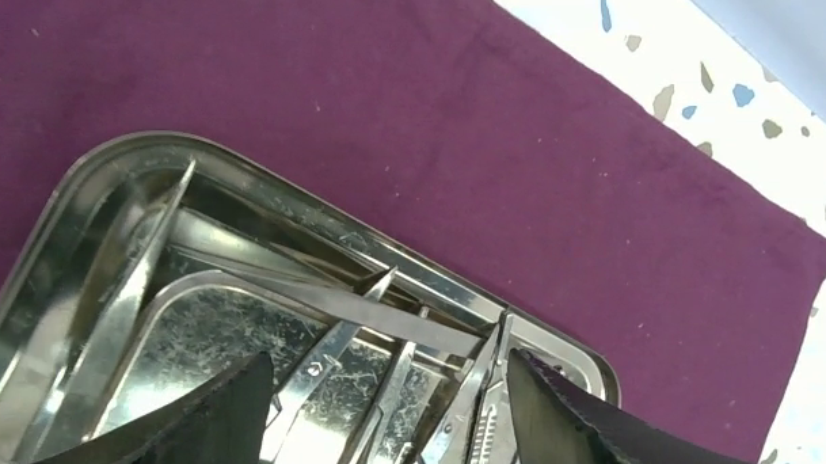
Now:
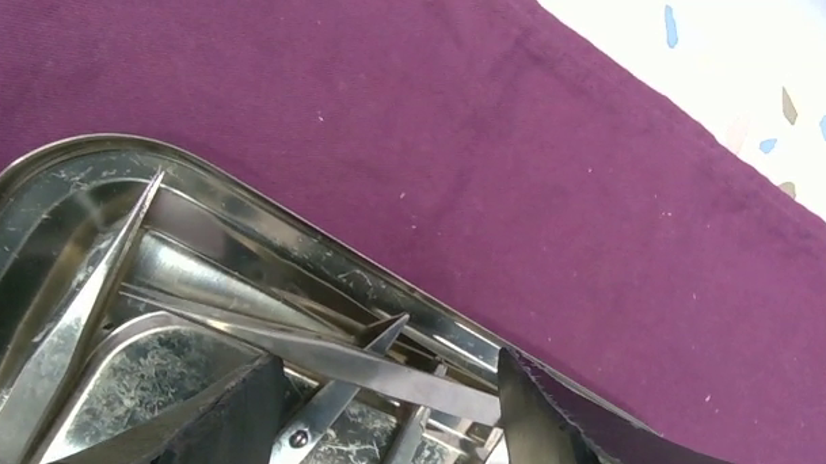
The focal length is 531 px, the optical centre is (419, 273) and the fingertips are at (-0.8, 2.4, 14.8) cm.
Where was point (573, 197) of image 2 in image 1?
[526, 164]
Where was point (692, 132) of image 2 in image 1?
[623, 104]
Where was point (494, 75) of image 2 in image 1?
[458, 64]
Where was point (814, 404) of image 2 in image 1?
[728, 327]
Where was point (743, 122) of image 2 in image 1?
[668, 93]
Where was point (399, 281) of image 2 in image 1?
[388, 240]
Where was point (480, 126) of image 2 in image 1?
[448, 108]
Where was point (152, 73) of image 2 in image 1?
[179, 78]
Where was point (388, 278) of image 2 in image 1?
[379, 238]
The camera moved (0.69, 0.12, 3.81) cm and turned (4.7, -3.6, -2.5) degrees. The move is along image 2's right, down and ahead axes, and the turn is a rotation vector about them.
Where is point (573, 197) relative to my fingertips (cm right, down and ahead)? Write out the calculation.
In image 1: (526, 164)
Lens distortion: small
Corrected for the turn = (526, 164) rotated by (-4.7, 3.6, 2.5) degrees = (563, 213)
Shift in y = 213 - 197 = 16 px
Pixels from centre = 213 - 273 = -60 px
Depth = (focal length × move down - pixels from centre × move ahead) / shift = (531 × 0.12 - (-60) × 3.81) / 16 = (63.72 - (-228.6)) / 16 = 292.32 / 16 = 18.3 cm
Right of the camera = (x - centre x) × depth / focal length = (573 - 419) × 18.3 / 531 = 5.3 cm
Down from the camera = (y - centre y) × depth / focal length = (197 - 273) × 18.3 / 531 = -2.6 cm
From the fingertips = (right, down, depth) - fingertips = (5.3, -2.6, 18.3) - (-0.8, 2.4, 14.8) = (6.1, -5.0, 3.5) cm
Would the fingertips close on that exact spot? no
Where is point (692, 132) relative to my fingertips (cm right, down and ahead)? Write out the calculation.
In image 1: (623, 104)
Lens distortion: small
Corrected for the turn = (623, 104) rotated by (-4.7, 3.6, 2.5) degrees = (664, 157)
Shift in x = 664 - 692 = -28 px
Pixels from centre = 664 - 419 = 245 px
Depth = (focal length × move right - pixels from centre × move ahead) / shift = (531 × 0.69 - 245 × 3.81) / (-28) = (366.39 - 933.45) / (-28) = -567.06 / (-28) = 20.3 cm
Right of the camera = (x - centre x) × depth / focal length = (692 - 419) × 20.3 / 531 = 10.4 cm
Down from the camera = (y - centre y) × depth / focal length = (132 - 273) × 20.3 / 531 = -5.4 cm
From the fingertips = (right, down, depth) - fingertips = (10.4, -5.4, 20.3) - (-0.8, 2.4, 14.8) = (11.2, -7.8, 5.5) cm
Would the fingertips close on that exact spot? no
